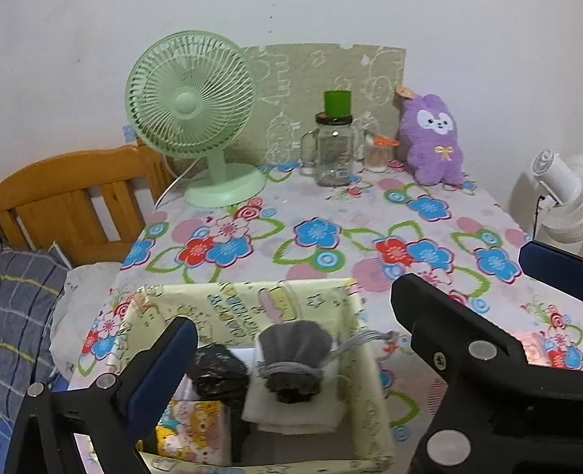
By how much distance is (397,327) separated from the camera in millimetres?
301

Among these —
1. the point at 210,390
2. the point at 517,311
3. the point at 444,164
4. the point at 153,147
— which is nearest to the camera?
the point at 210,390

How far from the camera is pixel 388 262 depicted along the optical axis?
387mm

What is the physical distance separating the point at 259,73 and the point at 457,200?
497 mm

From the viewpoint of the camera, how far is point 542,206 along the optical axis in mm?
591

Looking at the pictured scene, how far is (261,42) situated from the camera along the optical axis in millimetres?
523

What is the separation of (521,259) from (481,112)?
706 millimetres

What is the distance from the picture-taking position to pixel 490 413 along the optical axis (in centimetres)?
3.8

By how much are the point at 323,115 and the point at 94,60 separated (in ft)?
1.921

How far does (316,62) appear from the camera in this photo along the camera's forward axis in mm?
553

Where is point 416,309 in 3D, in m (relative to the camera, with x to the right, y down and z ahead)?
(0.039, 0.023, 0.083)

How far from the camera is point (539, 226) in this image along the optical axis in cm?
62.9

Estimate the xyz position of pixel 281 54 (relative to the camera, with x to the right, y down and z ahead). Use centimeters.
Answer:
(-2.8, -39.1, 54.1)

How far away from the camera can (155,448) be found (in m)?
0.156

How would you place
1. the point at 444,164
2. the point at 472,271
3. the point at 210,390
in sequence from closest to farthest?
the point at 210,390 → the point at 472,271 → the point at 444,164

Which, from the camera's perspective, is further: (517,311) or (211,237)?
(211,237)

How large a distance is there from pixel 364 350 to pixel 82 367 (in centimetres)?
33.3

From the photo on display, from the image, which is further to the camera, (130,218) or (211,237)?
(130,218)

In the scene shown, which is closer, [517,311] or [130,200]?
[517,311]

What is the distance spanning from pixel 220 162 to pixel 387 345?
453 millimetres

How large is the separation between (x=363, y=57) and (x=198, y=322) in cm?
60.7

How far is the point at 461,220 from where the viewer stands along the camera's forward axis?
0.454m

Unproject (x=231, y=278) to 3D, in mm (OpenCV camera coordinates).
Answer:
(-81, 56, 387)
